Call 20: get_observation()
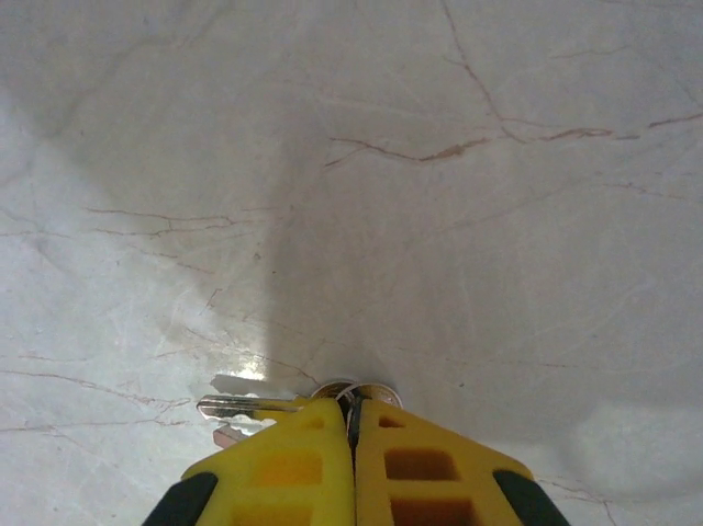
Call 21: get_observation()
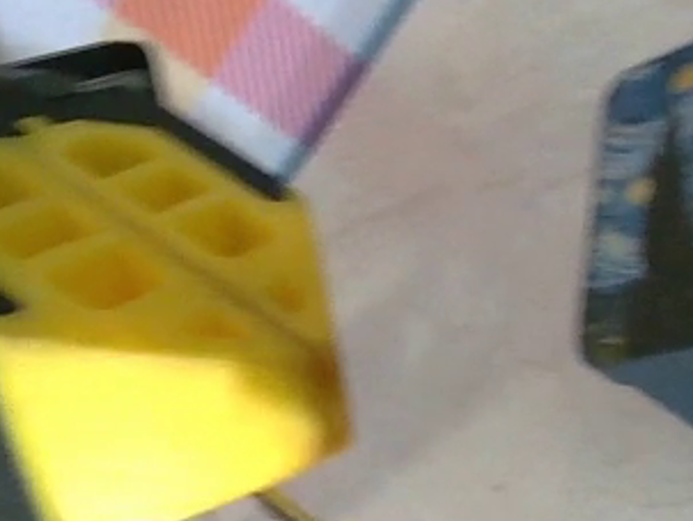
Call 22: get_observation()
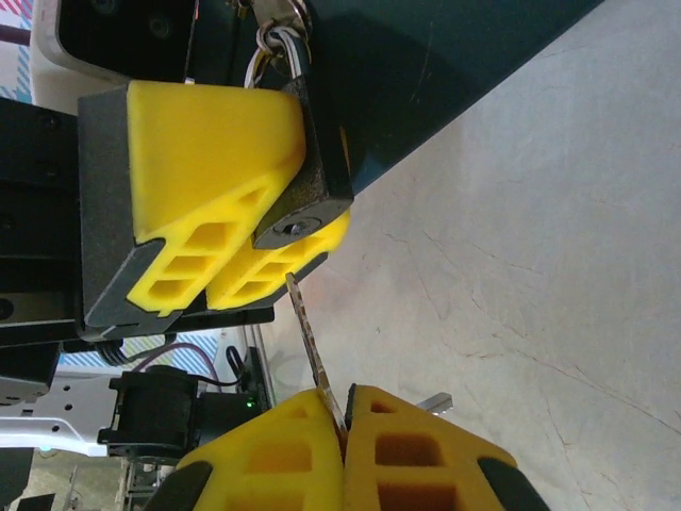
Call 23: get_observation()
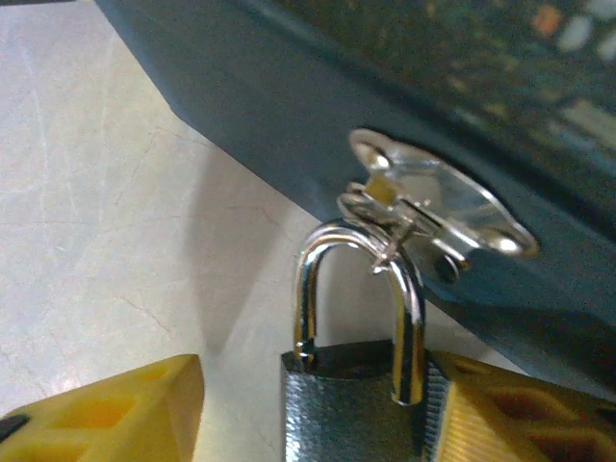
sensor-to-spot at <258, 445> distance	9.4 centimeters
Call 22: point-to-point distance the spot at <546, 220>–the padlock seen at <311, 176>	12.5 centimeters
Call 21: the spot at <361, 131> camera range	67.5 centimeters
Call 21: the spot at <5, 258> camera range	11.3 centimeters
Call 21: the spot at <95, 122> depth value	14.2 centimeters
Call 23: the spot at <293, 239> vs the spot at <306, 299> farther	the spot at <293, 239>
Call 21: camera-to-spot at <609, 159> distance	33.0 centimeters
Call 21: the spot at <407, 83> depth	65.6 centimeters
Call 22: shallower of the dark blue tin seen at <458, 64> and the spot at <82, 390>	the dark blue tin seen at <458, 64>
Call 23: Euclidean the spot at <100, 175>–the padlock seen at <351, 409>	9.6 centimeters
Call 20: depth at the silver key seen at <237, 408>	10.0 centimeters
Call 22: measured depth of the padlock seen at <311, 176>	8.2 centimeters
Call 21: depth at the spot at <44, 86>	15.2 centimeters
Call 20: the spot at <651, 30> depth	7.5 centimeters
